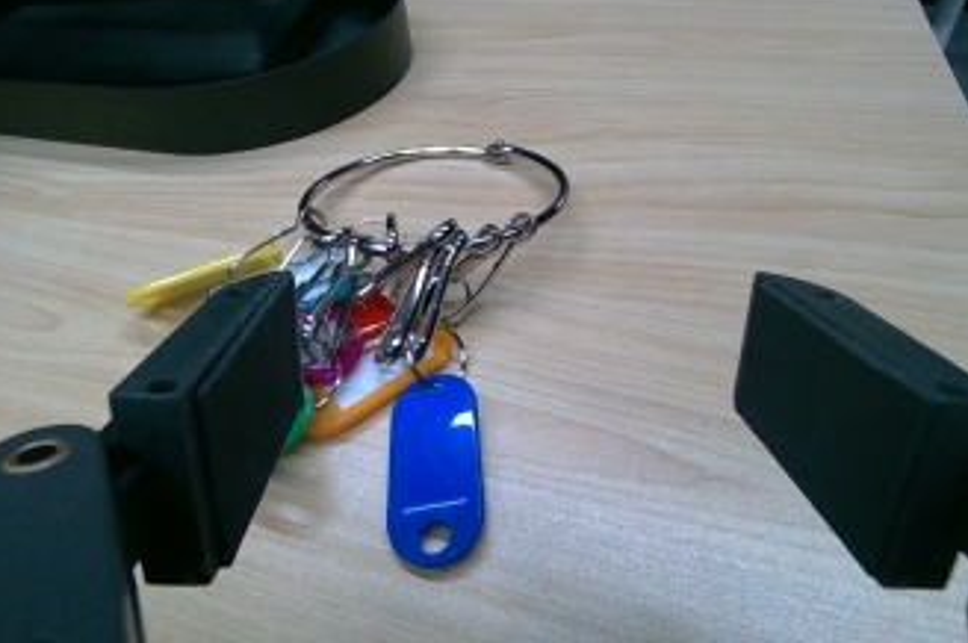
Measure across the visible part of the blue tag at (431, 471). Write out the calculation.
Physical span: about 2.0 cm
Edge pixels: (391, 471), (479, 471)
Span in the image = 479 - 391 = 88 px
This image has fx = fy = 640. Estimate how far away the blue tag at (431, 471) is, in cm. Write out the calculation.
Depth = focal length * physical span / span in the image = 640 * 2.0 / 88 = 14.5 cm
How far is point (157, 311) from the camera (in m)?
0.198
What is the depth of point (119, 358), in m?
0.185
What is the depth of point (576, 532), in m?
0.135
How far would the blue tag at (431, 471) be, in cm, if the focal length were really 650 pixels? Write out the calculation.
Depth = focal length * physical span / span in the image = 650 * 2.0 / 88 = 14.8 cm
